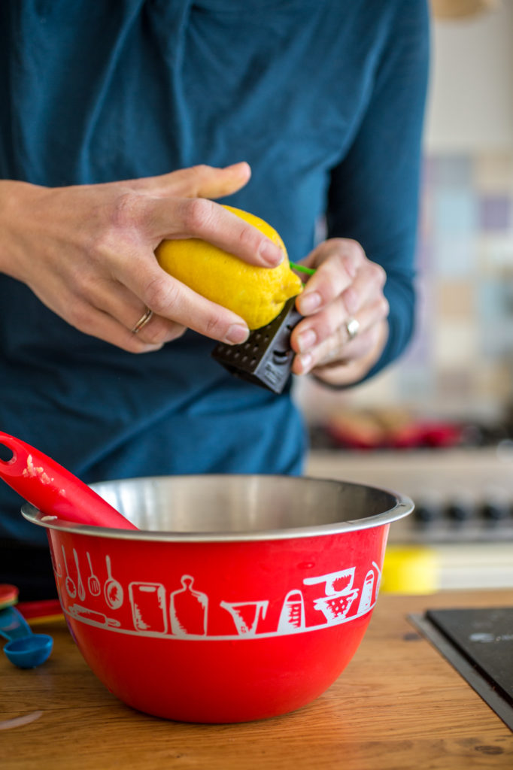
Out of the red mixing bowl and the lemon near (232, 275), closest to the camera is the red mixing bowl.
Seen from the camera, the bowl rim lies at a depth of 566 millimeters.
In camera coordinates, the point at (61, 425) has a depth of 820 millimeters.
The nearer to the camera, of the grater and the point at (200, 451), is the grater.
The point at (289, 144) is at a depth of 878 millimeters.
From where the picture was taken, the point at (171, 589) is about 582 millimeters away.
